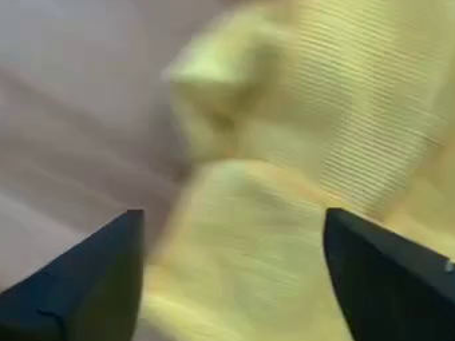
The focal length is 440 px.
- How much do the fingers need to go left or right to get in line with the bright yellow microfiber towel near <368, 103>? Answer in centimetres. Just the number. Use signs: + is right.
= +5.7
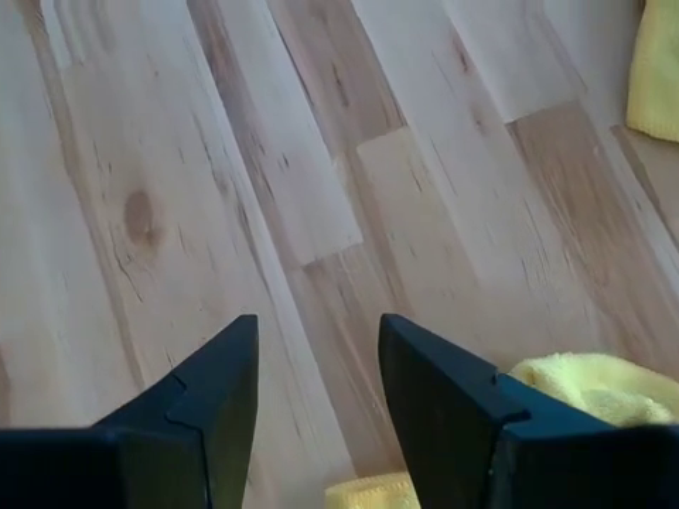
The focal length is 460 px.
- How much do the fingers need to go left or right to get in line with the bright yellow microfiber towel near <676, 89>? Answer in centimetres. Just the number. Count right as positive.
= +16.7
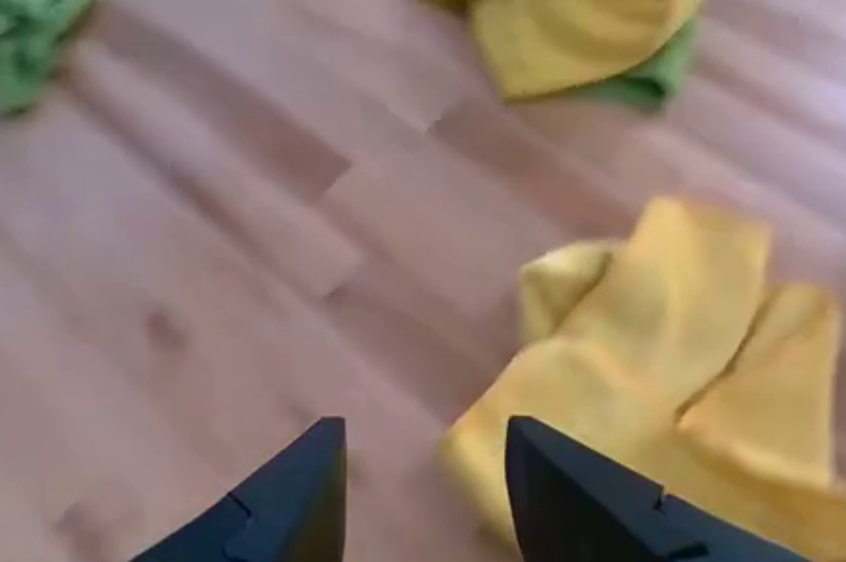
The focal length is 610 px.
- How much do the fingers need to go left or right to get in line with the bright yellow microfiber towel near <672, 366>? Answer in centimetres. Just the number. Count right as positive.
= +13.2
